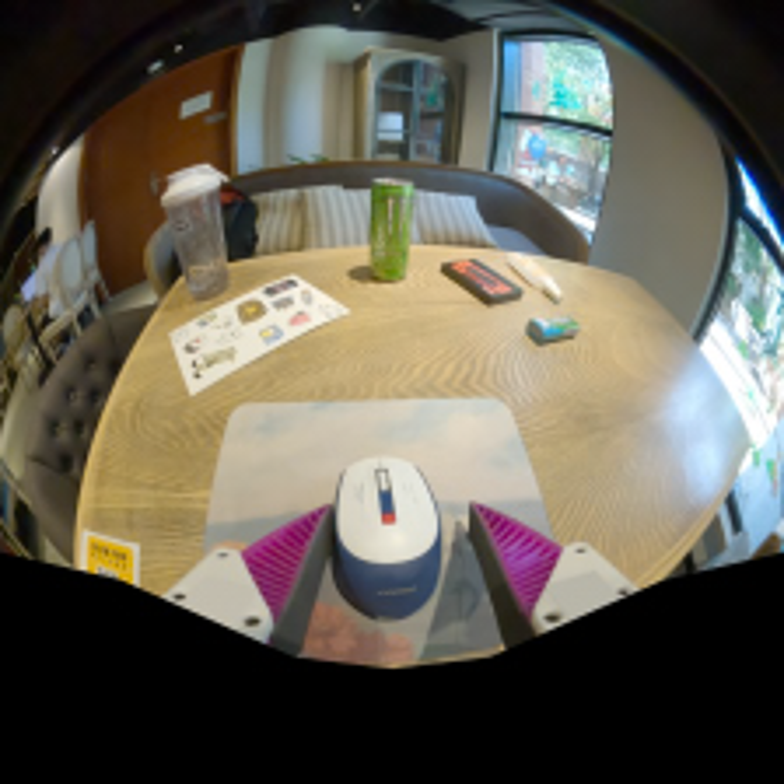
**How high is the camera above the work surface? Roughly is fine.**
The lens's height over the work surface is 8 inches.

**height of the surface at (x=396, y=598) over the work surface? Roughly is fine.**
The surface at (x=396, y=598) is 1 inch above the work surface.

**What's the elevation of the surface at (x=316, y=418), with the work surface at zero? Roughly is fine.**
Relative to the work surface, the height of the surface at (x=316, y=418) is 0 inches.

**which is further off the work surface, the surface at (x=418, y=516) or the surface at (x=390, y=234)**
Of the surface at (x=418, y=516) and the surface at (x=390, y=234), the surface at (x=390, y=234) is higher.

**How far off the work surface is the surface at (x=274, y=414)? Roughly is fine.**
Measured up from the work surface, the surface at (x=274, y=414) is at 0 inches.

